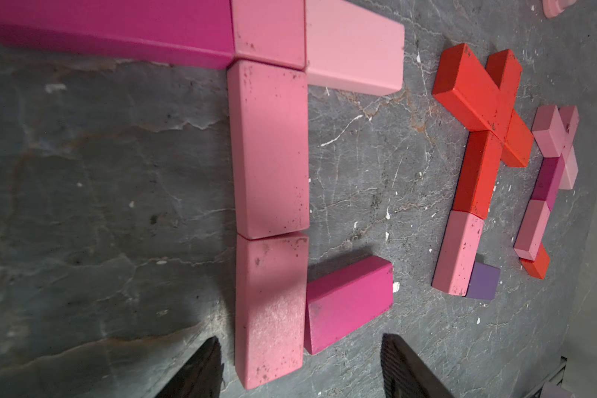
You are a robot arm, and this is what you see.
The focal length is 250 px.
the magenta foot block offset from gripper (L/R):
24 mm right.
